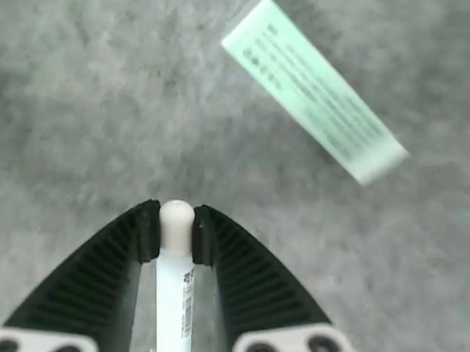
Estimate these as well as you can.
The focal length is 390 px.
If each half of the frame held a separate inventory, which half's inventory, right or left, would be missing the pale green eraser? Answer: left
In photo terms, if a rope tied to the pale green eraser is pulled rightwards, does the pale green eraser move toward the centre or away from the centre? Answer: away from the centre
